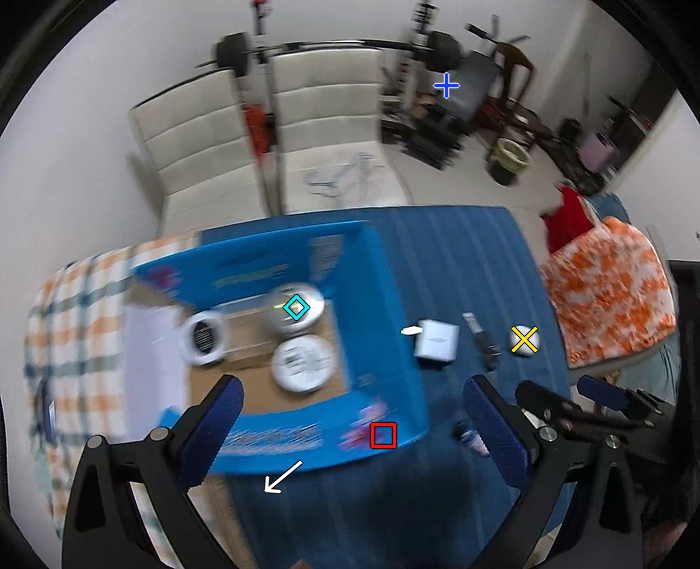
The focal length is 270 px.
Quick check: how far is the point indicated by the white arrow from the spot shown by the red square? 8.1in
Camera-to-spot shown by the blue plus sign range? 49.6in
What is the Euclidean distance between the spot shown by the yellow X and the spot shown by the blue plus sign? 68.2in
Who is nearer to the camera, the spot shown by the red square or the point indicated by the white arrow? the spot shown by the red square
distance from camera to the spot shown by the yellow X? 14.7in
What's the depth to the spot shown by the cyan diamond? 12.9in
